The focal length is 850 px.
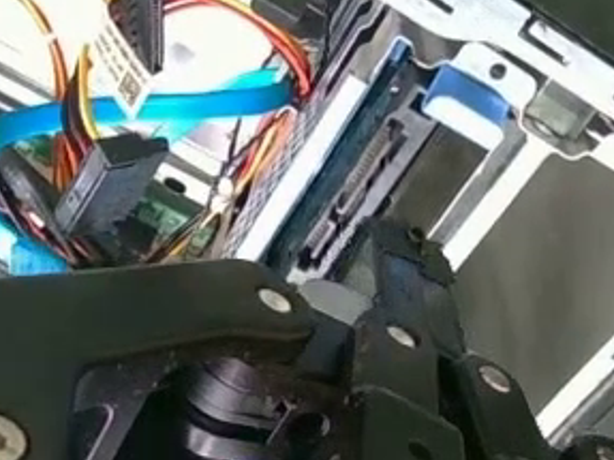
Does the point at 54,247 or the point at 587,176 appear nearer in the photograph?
the point at 54,247

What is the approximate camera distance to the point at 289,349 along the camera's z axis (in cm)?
11.0

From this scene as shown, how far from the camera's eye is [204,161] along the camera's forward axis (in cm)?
34.7

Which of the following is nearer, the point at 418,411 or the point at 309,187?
the point at 418,411

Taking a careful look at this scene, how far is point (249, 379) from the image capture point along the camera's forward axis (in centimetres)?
10.7

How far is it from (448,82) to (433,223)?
0.034 m

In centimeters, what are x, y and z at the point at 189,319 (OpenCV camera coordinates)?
(-1.4, 1.1, 10.0)

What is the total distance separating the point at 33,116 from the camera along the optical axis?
0.702 feet

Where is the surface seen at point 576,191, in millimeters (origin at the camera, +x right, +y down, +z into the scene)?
(91, -13, 287)

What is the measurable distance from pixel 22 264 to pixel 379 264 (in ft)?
0.232

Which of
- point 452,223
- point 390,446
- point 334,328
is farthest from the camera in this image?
point 452,223

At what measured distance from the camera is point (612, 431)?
18.8cm

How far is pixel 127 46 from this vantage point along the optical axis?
0.203 meters

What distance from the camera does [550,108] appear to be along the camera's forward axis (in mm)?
176

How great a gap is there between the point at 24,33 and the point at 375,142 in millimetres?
191

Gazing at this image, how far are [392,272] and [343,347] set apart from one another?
2.9 centimetres

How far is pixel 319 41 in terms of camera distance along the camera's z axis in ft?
0.789

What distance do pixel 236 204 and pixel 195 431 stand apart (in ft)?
0.556

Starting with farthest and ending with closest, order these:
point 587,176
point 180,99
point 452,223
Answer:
1. point 587,176
2. point 180,99
3. point 452,223

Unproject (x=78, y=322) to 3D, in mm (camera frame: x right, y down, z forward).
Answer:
(-24, 10, 89)

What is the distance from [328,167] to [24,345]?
0.125 metres

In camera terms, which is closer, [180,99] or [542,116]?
[542,116]

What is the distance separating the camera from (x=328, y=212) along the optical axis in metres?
0.195
